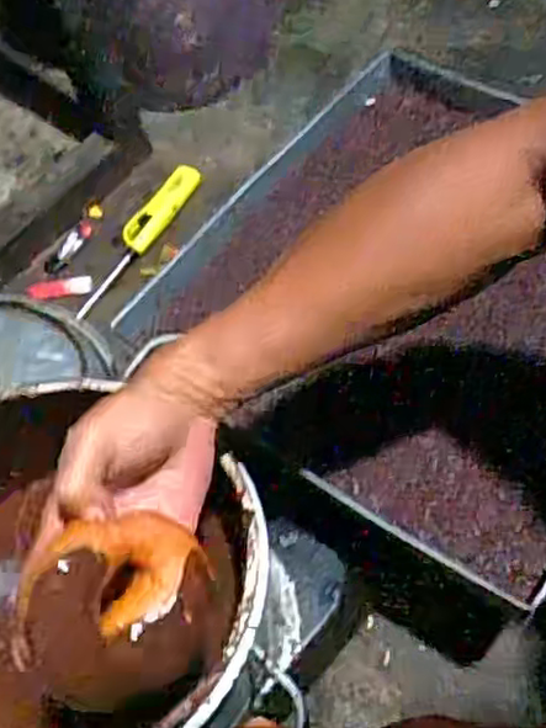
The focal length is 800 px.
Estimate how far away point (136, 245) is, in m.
1.028
